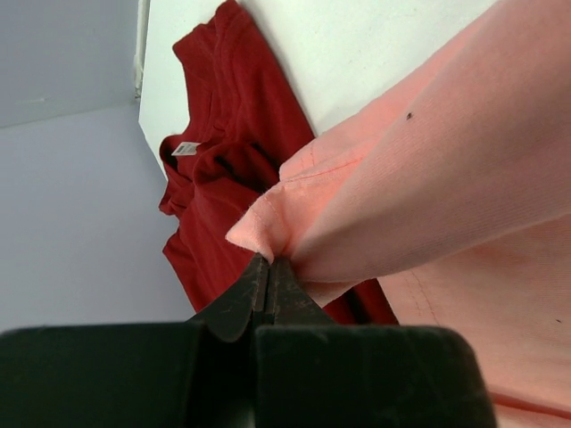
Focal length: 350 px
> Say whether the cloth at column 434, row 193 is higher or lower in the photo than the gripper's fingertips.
Higher
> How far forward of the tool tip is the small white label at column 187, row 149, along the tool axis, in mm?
Approx. 144 millimetres
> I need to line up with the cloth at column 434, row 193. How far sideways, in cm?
5.2 centimetres to the right
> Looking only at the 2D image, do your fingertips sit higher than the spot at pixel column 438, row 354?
Yes
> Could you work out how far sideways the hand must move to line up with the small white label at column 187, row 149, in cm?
7.6 centimetres to the left
